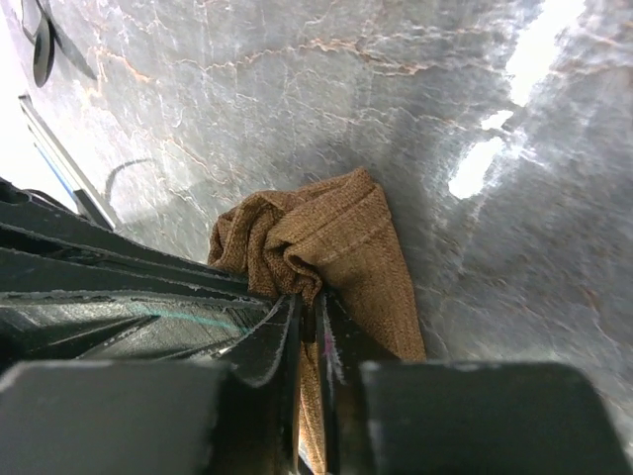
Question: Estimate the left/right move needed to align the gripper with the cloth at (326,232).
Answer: About 0.5 centimetres to the right, I think.

